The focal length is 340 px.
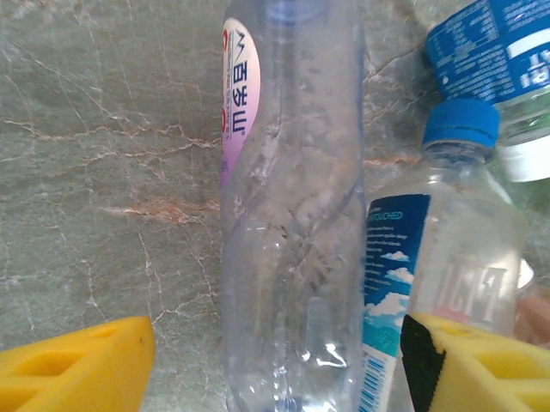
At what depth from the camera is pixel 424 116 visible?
0.19 m

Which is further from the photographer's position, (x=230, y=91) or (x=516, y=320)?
(x=516, y=320)

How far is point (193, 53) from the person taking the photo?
149 mm

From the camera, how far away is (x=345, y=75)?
0.379 feet

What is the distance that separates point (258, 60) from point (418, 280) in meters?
0.10

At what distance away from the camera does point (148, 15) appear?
14.4 cm

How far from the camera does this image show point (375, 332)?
0.416ft

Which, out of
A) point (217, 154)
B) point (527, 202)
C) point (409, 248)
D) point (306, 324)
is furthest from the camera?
point (527, 202)

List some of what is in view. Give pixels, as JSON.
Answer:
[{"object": "clear bottle", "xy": [292, 223]}]

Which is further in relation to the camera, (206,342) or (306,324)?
(206,342)

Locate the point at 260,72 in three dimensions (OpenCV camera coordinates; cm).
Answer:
(-0.3, -4.4, 10.9)

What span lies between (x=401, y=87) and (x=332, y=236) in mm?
119

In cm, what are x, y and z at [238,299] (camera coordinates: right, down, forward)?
(-1.0, 2.9, 10.7)

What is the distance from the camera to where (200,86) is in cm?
15.0

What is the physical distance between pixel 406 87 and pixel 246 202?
0.434 ft

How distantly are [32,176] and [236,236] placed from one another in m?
0.09

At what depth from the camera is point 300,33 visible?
0.373 feet

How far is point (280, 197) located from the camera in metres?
0.10
